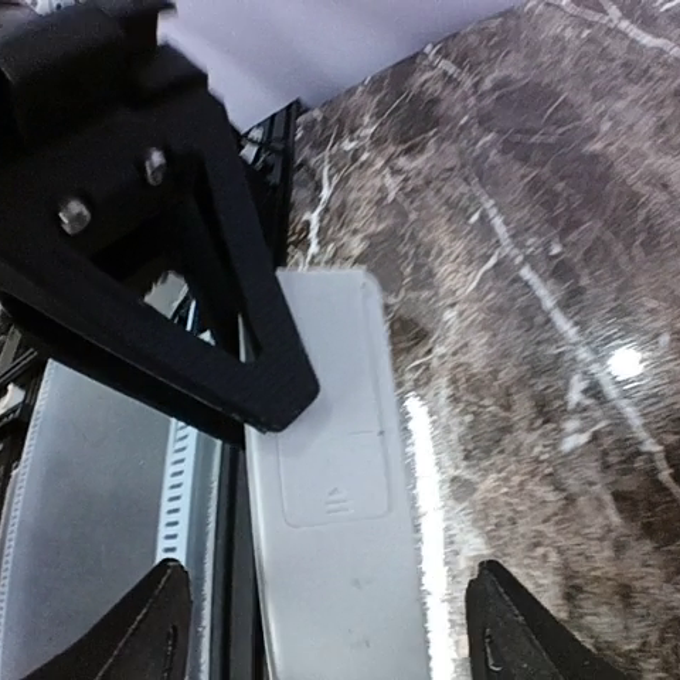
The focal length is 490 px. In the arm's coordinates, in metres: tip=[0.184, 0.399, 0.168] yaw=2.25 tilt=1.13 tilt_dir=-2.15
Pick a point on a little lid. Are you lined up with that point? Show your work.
Little lid: at (332, 489)
Spot straight below the gripper: (335, 588)
Gap right in the picture: about 0.002 m
Gap up in the picture: about 0.022 m
Picture right, in the arm's axes = (cos(yaw), sin(yaw)) = (cos(2.25), sin(2.25)) = (-0.628, 0.778)
Picture up, in the arm's axes = (-sin(yaw), cos(yaw)) = (-0.778, -0.628)
Move = gap right * picture right + gap up * picture up = 0.002 * (-0.628, 0.778) + 0.022 * (-0.778, -0.628) = (-0.018, -0.012) m
New position = tip + move = (0.184, 0.399) + (-0.018, -0.012) = (0.166, 0.387) m
Distance to move = sqrt((-0.018)^2 + (-0.012)^2) = 0.022 m
Lined up (within 0.02 m)? 0.022 >= 0.02, so no
